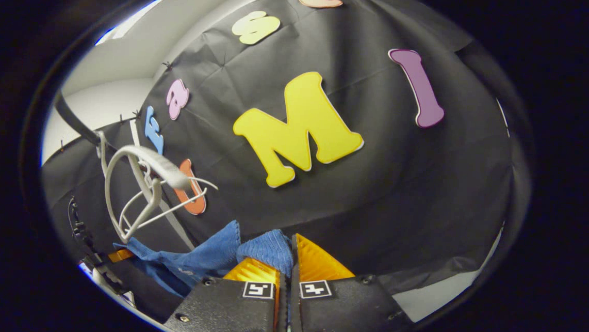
**Work out which of point (250,90) and point (282,58) is closer to the camera.**
Point (282,58)

**100 cm: is point (415,248) farther than that from the camera?**
No

**Using depth, how far is point (415,248) from point (252,56) (cm)?**
107.6 cm

**So how far away from us is point (402,121) in this picture (cm)?**
36.4 cm

**Give me the range from the camera to point (218,73). (Unit: cm)**
52.8 cm

**What is the depth value of point (252,56) (cm)?**
46.7 cm

**how far away is point (291,158) from the camera in this shot
(Unit: cm)**
49.2 cm

